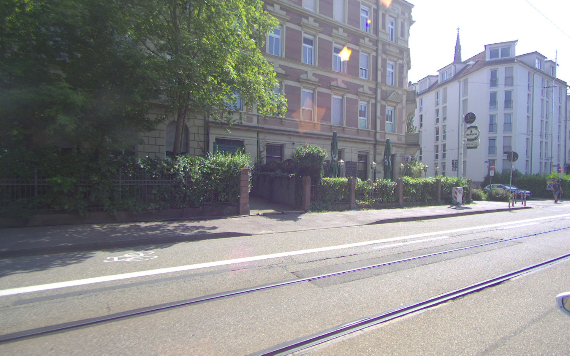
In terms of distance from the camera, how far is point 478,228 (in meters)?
9.13

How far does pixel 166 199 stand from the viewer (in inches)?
378

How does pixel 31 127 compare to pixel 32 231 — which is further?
pixel 31 127

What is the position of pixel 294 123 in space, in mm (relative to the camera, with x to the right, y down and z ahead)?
(506, -3586, 19158)

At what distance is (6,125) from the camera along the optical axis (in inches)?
312

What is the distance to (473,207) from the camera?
14.8 metres

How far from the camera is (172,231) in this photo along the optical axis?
7522mm

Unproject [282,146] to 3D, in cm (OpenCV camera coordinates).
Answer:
(-29, -210, 1880)

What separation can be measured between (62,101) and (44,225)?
317 centimetres

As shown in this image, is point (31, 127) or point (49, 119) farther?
point (31, 127)

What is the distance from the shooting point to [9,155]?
768 cm

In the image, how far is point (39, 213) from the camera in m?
7.97

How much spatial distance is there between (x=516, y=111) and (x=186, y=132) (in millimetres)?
39398

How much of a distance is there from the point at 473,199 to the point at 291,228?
17.7 m

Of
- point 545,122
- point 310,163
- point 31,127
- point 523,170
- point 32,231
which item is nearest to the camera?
point 32,231

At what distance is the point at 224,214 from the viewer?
34.3ft

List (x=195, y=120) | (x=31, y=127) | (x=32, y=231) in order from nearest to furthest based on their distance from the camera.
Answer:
(x=32, y=231)
(x=31, y=127)
(x=195, y=120)

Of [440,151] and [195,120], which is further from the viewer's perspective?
[440,151]

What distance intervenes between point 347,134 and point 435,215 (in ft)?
32.8

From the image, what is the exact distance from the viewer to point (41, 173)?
8.03 m

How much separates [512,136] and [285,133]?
32.2 metres

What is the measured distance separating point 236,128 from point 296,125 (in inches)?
170

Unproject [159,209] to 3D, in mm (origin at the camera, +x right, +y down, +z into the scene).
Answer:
(-4161, 926, 9536)
